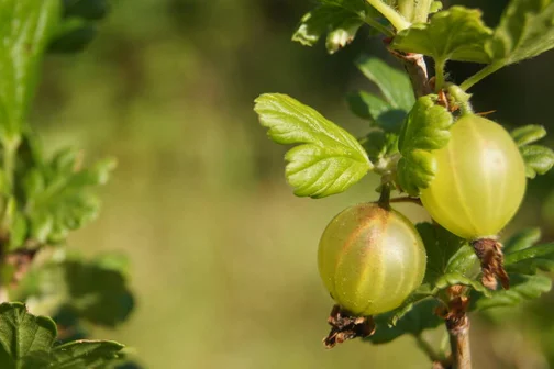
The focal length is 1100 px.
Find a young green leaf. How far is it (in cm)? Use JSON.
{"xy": [81, 289], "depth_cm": 23.6}
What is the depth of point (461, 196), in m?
0.156
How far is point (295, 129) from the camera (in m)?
0.166
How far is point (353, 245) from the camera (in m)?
0.162
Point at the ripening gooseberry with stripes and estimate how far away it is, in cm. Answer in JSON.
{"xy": [370, 259], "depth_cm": 16.3}
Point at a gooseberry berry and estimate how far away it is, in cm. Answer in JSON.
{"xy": [476, 179], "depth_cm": 15.5}
